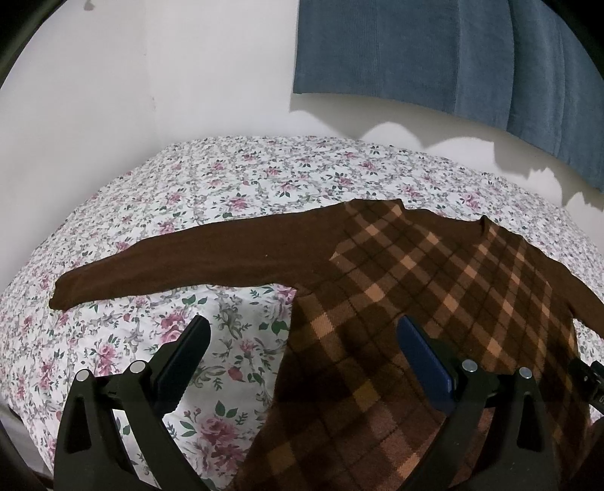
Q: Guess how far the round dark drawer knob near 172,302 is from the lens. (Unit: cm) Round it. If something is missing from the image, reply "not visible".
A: not visible
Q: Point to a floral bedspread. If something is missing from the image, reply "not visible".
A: 234,177
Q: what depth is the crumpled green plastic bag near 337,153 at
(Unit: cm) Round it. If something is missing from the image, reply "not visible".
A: not visible
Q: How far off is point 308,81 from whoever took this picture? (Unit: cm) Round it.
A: 54 centimetres
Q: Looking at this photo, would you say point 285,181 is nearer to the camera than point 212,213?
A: no
